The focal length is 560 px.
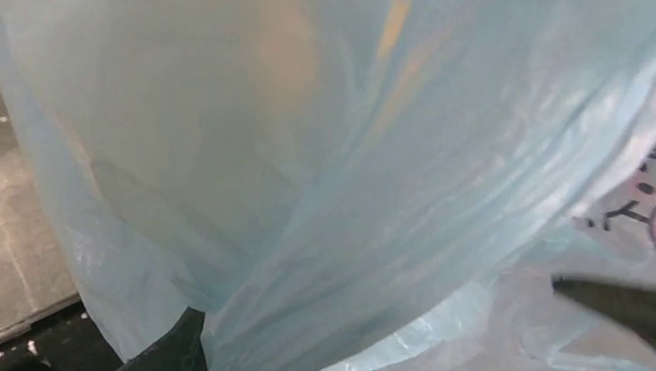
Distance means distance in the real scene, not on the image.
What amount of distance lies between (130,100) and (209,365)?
0.524 feet

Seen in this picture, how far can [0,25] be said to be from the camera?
0.185m

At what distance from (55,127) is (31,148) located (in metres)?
0.013

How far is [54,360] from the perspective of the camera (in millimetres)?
227

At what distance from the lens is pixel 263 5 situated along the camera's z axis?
0.227 metres

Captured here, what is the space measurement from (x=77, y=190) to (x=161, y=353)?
150 mm

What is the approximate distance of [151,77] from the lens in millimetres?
222

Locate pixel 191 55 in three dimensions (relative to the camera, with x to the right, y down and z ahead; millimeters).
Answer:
(-56, -53, 225)

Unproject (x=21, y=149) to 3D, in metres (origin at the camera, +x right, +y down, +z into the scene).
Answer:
(-0.117, -0.014, 0.199)

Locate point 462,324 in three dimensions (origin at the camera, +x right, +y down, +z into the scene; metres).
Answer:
(0.062, 0.065, 0.266)

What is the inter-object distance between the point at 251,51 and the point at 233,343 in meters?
0.155

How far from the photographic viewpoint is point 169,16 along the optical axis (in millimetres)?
219

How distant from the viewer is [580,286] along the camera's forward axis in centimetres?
16.7

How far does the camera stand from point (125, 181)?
221 millimetres

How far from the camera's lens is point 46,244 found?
0.214 meters

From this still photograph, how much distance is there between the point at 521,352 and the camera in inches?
10.69
